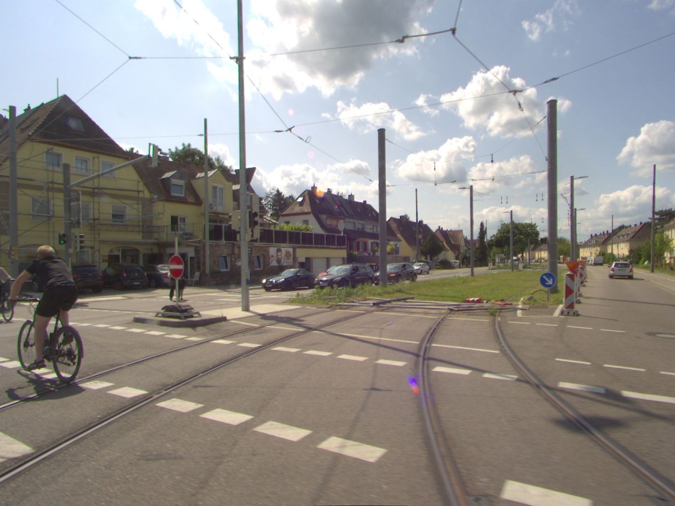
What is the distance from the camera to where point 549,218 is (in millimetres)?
18611

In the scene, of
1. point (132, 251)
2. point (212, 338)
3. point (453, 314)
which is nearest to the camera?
point (212, 338)

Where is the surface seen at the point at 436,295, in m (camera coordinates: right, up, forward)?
(4.82, -2.00, 19.86)

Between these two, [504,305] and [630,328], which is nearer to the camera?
[630,328]

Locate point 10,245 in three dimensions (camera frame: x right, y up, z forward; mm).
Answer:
(-19129, 420, 25437)

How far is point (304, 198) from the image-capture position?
55.5 metres

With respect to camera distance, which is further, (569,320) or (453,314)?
(453,314)

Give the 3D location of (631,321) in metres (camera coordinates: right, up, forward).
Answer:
(7.98, -1.77, 10.79)

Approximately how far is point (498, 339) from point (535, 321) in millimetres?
2985

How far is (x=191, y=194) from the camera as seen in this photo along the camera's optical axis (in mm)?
35518

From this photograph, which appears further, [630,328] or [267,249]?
[267,249]

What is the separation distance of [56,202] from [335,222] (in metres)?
33.0

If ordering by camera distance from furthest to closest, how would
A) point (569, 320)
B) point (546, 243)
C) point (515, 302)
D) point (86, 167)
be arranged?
1. point (86, 167)
2. point (546, 243)
3. point (515, 302)
4. point (569, 320)

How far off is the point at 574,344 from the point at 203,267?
25924 mm

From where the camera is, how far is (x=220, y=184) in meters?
37.2

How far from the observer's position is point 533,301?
15.4 m

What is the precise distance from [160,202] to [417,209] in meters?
38.7

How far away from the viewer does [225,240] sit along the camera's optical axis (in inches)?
1241

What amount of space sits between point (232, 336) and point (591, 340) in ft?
24.1

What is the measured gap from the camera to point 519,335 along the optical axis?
28.6 feet

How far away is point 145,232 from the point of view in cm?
3198

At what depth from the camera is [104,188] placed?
2941 cm

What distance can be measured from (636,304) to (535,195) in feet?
78.3
